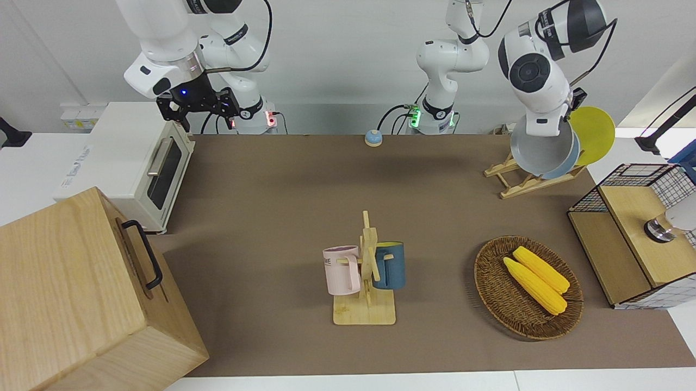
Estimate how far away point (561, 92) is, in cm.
67.5
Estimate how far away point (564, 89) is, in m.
0.679
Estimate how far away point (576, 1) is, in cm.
60.6
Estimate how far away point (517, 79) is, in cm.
63.8
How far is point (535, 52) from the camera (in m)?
0.616
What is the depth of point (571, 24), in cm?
61.0
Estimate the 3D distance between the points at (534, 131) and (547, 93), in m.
0.131
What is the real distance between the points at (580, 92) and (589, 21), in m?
0.238
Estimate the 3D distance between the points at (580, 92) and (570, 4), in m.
0.252
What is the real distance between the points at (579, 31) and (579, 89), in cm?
23.0
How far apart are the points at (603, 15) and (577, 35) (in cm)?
4.8
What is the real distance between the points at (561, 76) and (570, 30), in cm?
8.1
